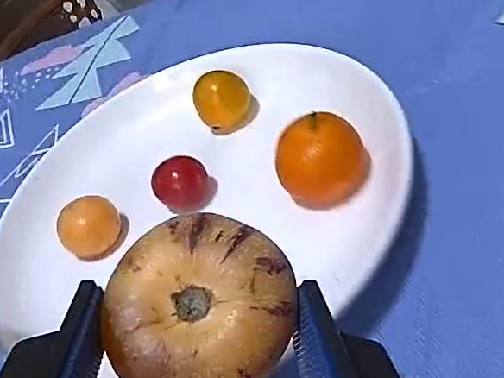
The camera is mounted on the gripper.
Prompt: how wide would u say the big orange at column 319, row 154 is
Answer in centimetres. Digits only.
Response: 4.5

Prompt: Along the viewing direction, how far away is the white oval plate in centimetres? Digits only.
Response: 38.2

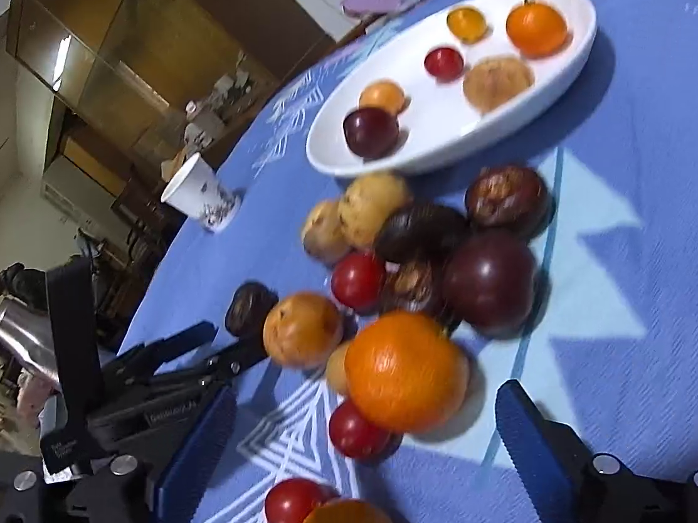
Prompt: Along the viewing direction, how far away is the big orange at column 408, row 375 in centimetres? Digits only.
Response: 12.4

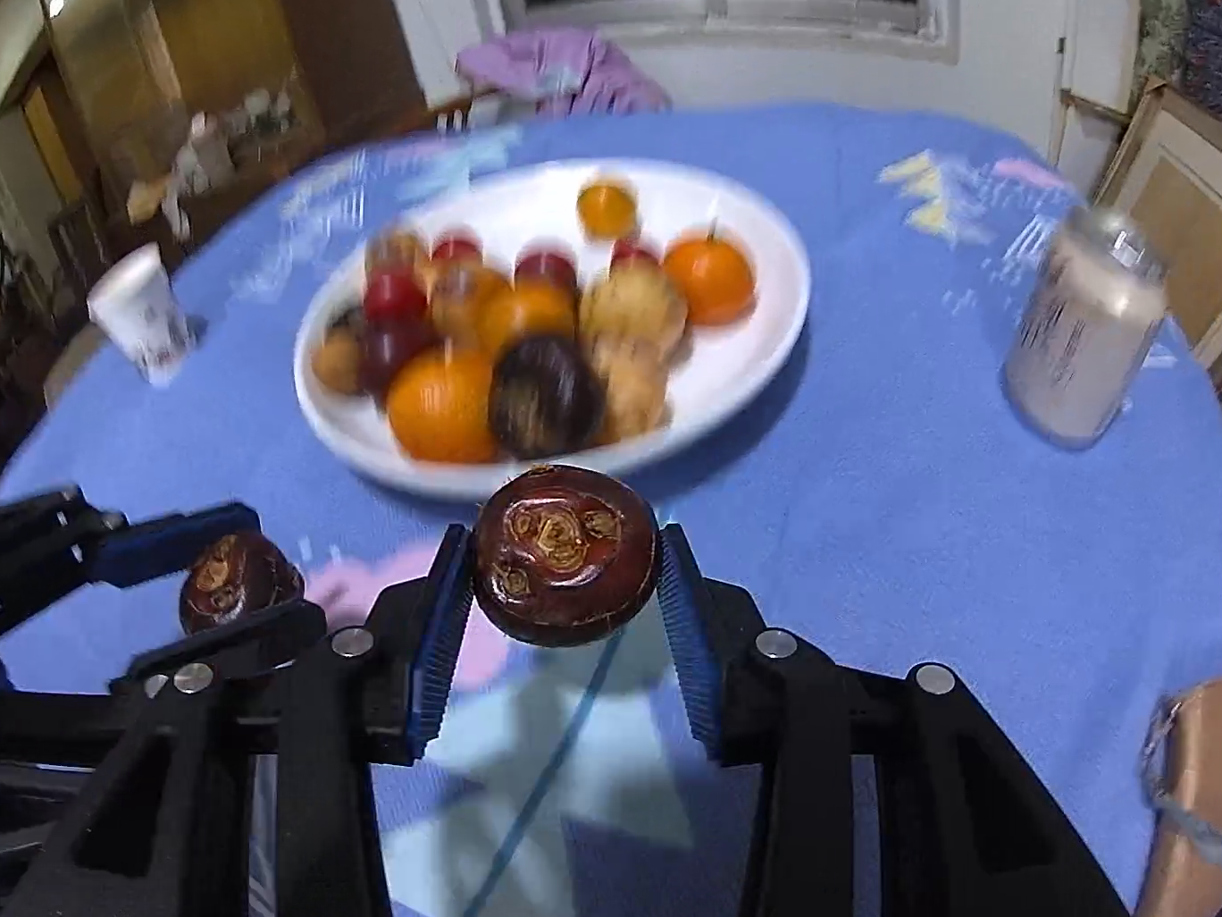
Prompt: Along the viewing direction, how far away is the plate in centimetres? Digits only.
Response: 35.4

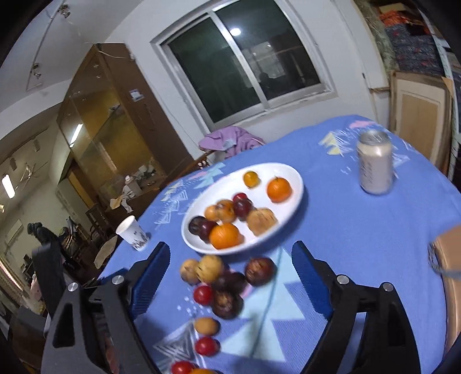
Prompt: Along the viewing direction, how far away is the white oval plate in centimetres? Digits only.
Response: 45.0

